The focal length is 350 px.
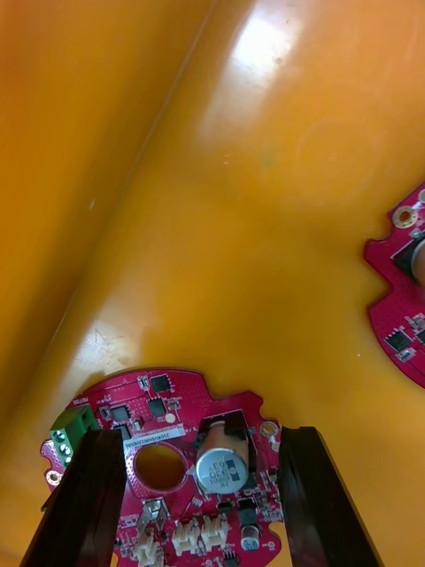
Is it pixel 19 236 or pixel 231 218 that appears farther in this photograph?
pixel 231 218

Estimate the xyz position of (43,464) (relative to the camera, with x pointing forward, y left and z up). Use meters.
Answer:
(0.140, 0.065, -0.077)

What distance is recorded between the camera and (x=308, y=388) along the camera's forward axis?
11.8 centimetres

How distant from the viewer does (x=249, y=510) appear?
119 millimetres

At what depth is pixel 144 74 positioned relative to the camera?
0.245 feet

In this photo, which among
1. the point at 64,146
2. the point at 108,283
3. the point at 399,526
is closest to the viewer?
the point at 64,146

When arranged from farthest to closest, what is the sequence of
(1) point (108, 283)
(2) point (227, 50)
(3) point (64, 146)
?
1. (1) point (108, 283)
2. (2) point (227, 50)
3. (3) point (64, 146)

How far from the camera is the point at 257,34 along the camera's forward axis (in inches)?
3.40

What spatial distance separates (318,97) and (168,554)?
0.528ft

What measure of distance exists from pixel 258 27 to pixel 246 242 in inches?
2.17

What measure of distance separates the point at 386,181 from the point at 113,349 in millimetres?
99

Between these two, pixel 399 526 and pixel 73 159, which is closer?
pixel 73 159

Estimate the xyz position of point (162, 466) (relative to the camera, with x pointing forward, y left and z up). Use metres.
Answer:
(0.130, 0.016, -0.072)

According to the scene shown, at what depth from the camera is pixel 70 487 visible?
0.081 m

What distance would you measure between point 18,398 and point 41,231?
3.23 inches

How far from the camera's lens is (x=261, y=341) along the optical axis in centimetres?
11.4

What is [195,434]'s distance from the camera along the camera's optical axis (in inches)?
4.78

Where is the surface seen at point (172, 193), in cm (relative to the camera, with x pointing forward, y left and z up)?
(10.1, 0.9, 2.4)

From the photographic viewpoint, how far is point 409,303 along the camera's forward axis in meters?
0.101

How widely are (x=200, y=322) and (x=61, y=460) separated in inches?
2.61

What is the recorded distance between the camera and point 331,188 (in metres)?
0.097

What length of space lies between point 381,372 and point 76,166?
11.0 centimetres
